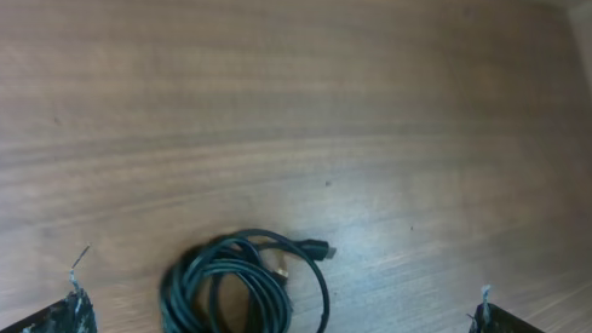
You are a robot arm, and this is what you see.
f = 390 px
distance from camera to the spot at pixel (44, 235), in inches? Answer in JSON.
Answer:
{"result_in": 10.9}
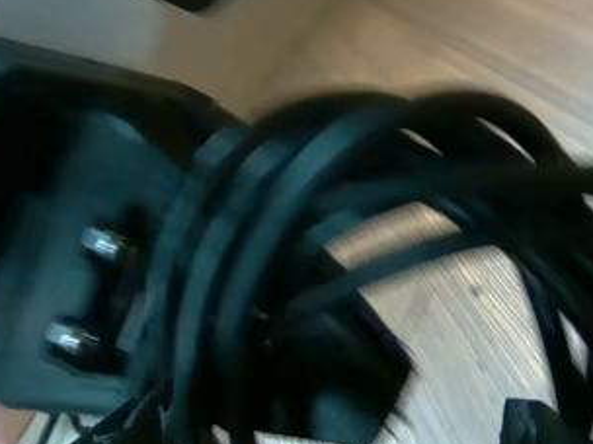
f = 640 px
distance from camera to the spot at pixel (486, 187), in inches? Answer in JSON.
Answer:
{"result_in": 3.7}
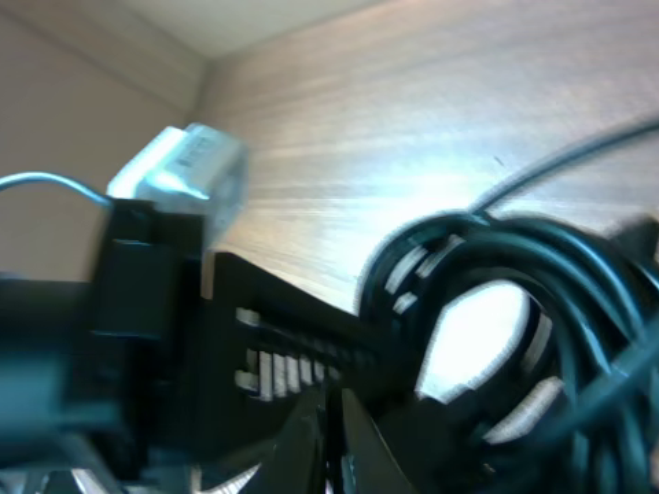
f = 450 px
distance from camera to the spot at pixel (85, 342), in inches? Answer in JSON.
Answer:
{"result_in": 3.9}
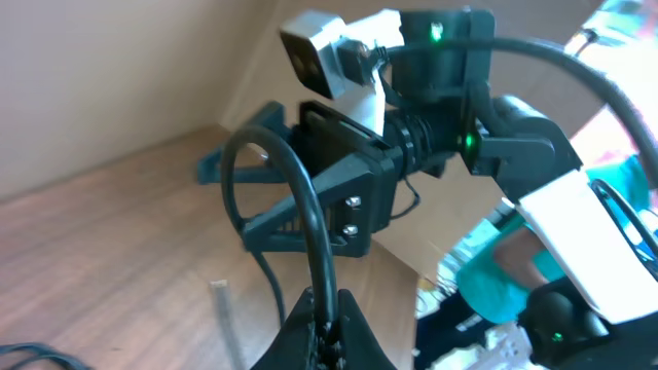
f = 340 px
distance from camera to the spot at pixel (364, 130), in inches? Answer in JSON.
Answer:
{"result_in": 8.2}
